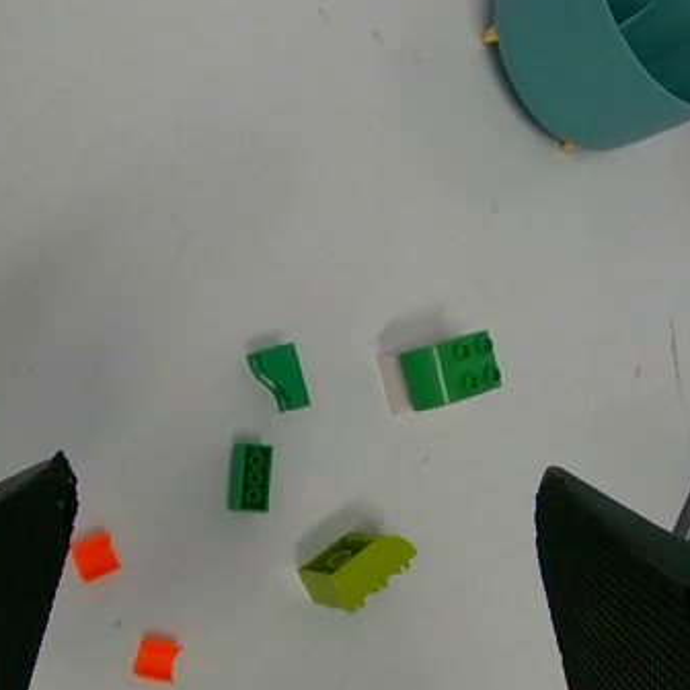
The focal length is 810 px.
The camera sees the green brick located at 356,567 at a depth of 374 mm.
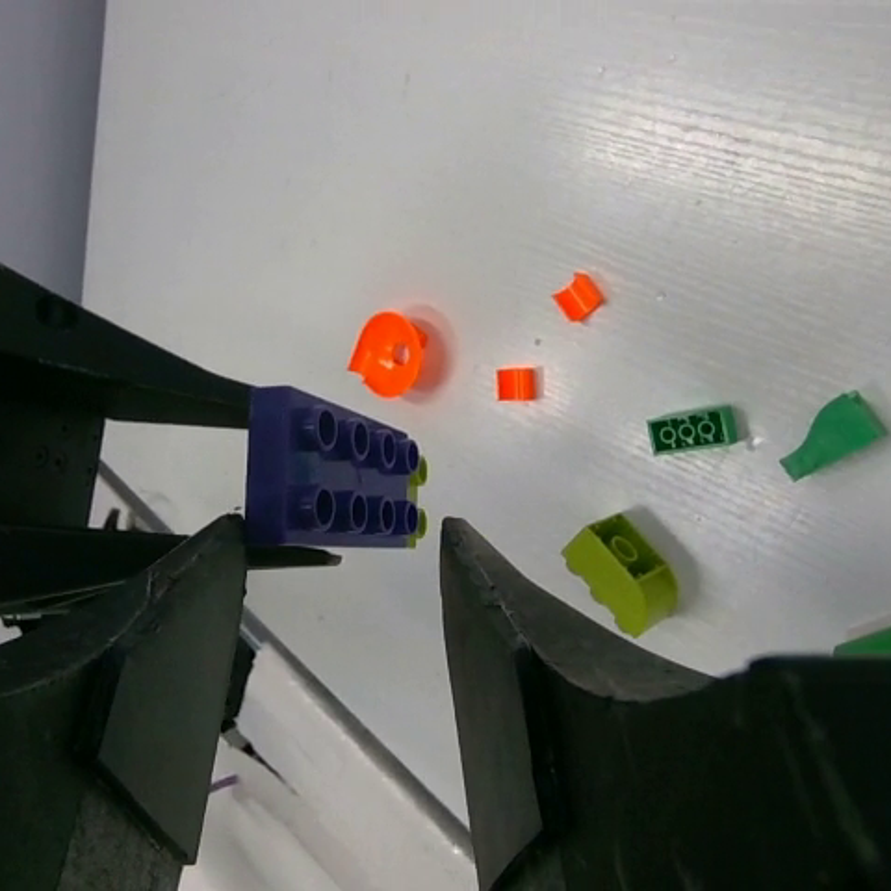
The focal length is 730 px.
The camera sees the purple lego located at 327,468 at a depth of 152 mm.
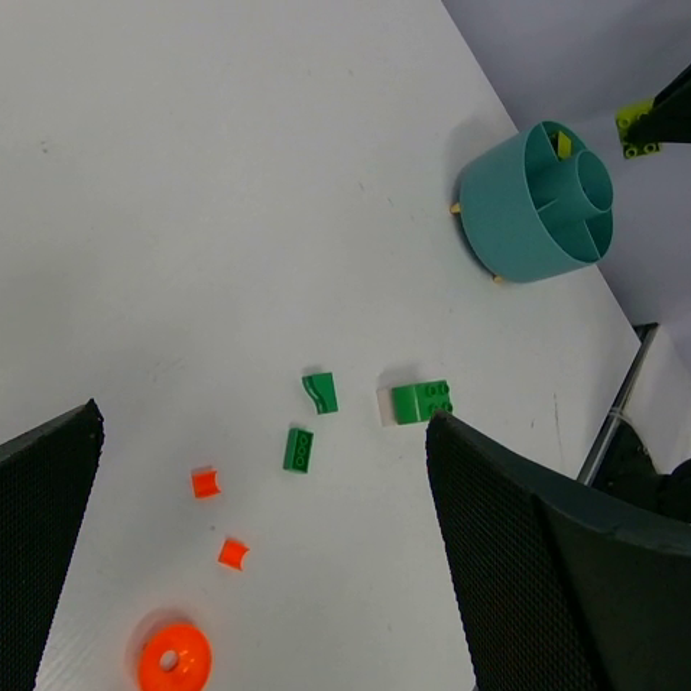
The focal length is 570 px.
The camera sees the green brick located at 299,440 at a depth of 428 mm.
